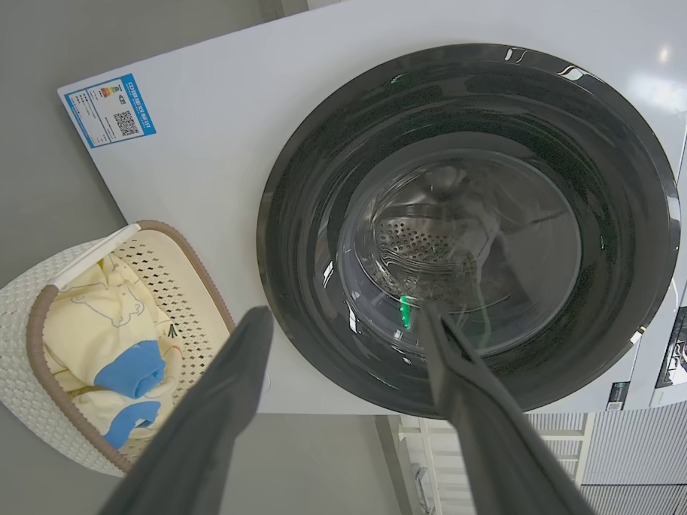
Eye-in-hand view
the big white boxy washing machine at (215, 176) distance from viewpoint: 443 mm
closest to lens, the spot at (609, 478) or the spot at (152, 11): the spot at (152, 11)
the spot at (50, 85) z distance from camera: 440 mm
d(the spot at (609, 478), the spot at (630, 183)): 2184 mm
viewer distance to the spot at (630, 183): 332 mm
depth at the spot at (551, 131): 334 mm
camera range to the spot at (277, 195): 403 mm
